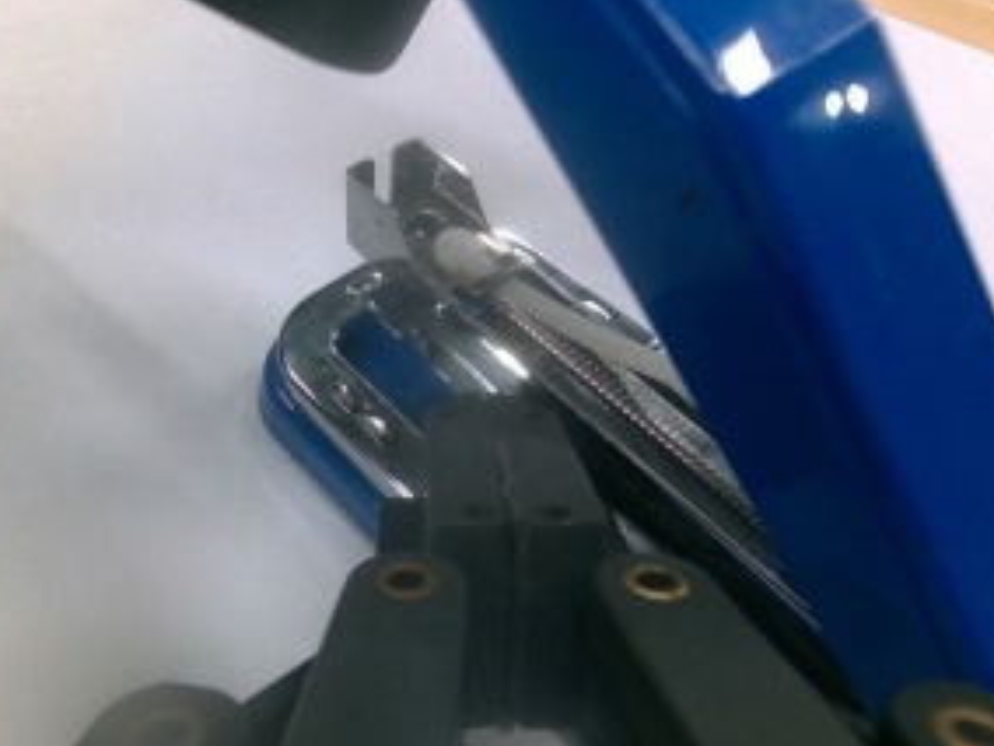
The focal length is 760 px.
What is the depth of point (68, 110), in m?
0.189
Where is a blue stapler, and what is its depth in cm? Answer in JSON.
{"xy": [796, 309], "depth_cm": 6.5}
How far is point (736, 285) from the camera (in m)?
0.068
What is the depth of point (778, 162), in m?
0.062
